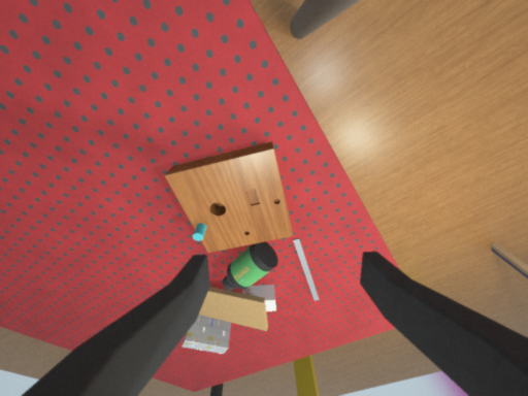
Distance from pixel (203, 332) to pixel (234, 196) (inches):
15.8
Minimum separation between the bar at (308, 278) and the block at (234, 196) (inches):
1.6
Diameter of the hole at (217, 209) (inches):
1.0
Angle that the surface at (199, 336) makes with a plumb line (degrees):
0
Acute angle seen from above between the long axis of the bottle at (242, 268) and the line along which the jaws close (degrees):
47
